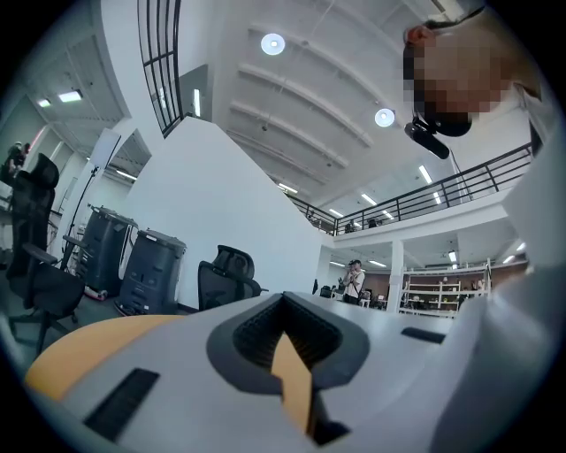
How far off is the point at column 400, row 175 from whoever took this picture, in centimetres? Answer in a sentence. The estimated depth of the point at column 400, row 175 from the camera is 484.7 centimetres.
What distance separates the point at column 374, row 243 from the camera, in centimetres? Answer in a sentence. In camera coordinates, the point at column 374, row 243 has a depth of 416.9 centimetres.
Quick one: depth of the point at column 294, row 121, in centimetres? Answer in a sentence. The point at column 294, row 121 appears at a camera distance of 482.7 centimetres.
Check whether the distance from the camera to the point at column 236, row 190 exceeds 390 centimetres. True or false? false
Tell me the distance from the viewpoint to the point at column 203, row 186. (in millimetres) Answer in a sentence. The point at column 203, row 186 lies at roughly 2266 millimetres from the camera.
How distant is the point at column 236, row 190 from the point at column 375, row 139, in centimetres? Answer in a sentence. The point at column 375, row 139 and the point at column 236, row 190 are 622.1 centimetres apart.
